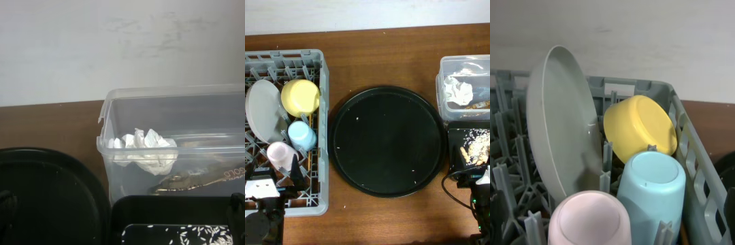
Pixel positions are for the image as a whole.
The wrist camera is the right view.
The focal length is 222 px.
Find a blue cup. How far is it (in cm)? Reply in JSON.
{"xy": [651, 187], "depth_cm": 18.8}
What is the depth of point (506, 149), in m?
0.339
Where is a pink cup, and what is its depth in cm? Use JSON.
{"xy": [590, 218], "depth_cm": 15.9}
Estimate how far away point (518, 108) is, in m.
0.397
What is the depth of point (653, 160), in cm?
21.4
